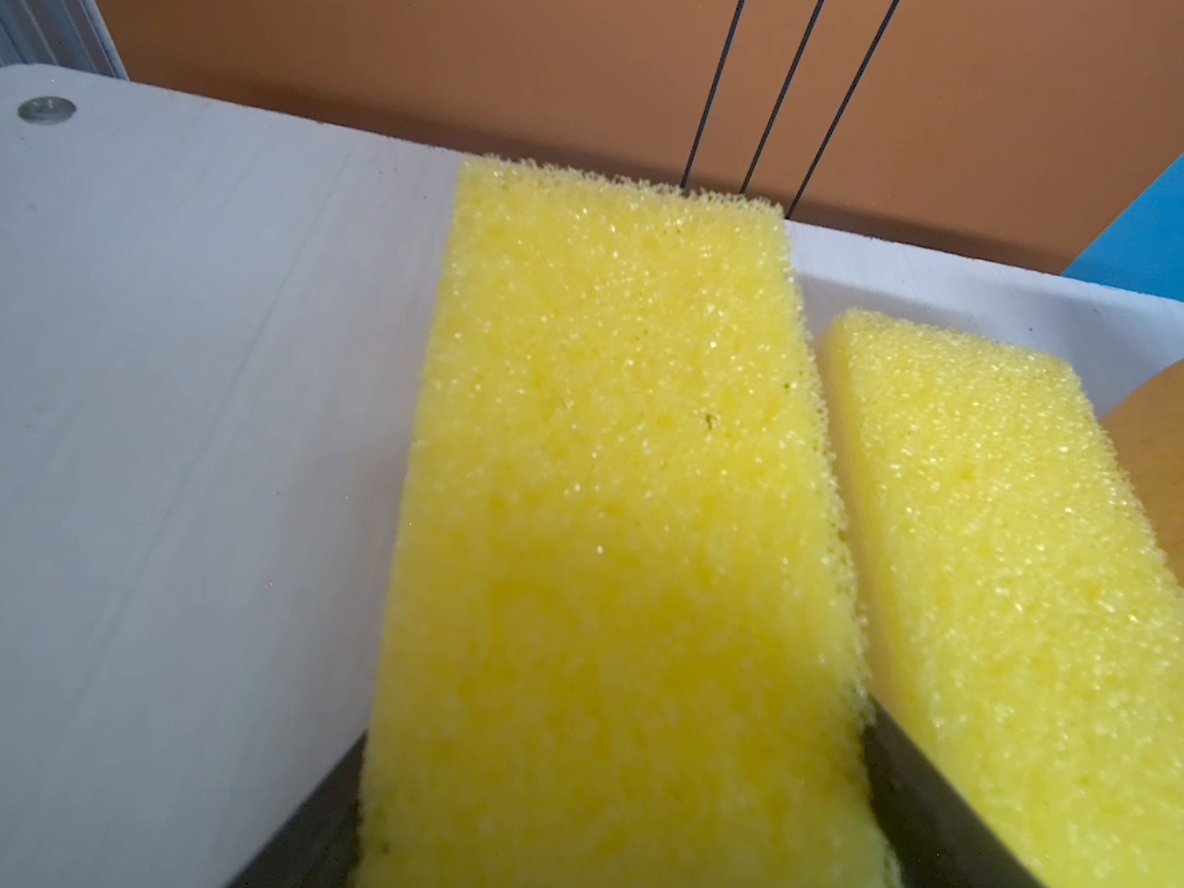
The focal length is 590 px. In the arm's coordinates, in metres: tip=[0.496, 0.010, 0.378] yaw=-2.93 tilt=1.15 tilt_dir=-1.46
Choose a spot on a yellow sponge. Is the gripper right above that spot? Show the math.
Yellow sponge: pixel (613, 501)
Where the gripper would land: (628, 719)
Offset right in the picture ≈ -0.007 m
Offset up in the picture ≈ 0.023 m
Picture right, in the arm's axes = (cos(yaw), sin(yaw)) = (cos(-2.93), sin(-2.93)) = (-0.978, -0.210)
Picture up, in the arm's axes = (-sin(yaw), cos(yaw)) = (0.210, -0.978)
Move = offset right × picture right + offset up × picture up = -0.007 × (-0.978, -0.210) + 0.023 × (0.210, -0.978) = (0.012, -0.021) m
New position = tip + move = (0.496, 0.010) + (0.012, -0.021) = (0.508, -0.011) m
Length of the move = √(0.012² + (-0.021)²) = 0.024 m
Lined up (within 0.02 m)? 0.024 ≥ 0.02, so no
